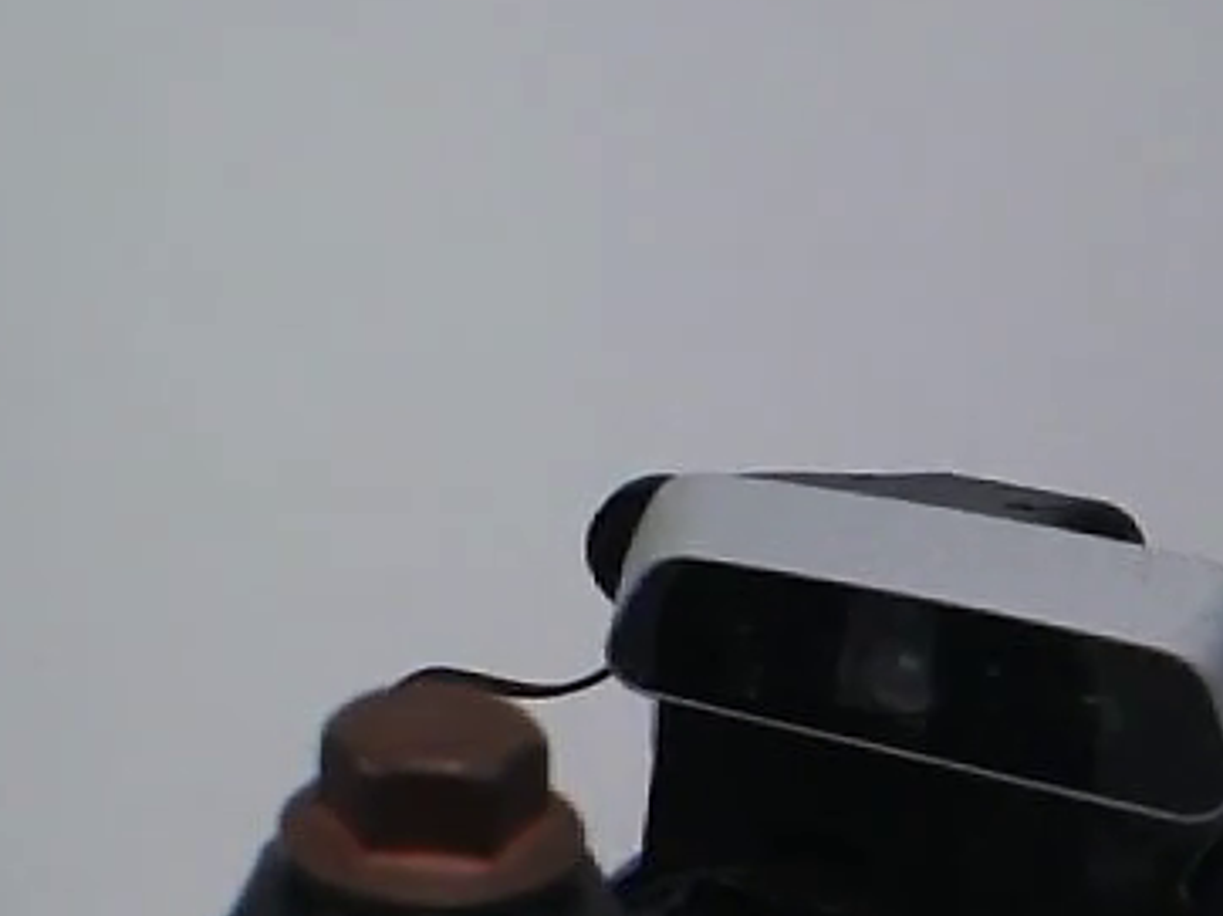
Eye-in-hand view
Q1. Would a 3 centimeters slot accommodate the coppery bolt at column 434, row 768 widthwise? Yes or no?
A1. yes

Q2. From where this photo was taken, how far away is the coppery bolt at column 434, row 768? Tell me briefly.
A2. Along the camera's viewing axis, the coppery bolt at column 434, row 768 is 10.1 centimeters out.

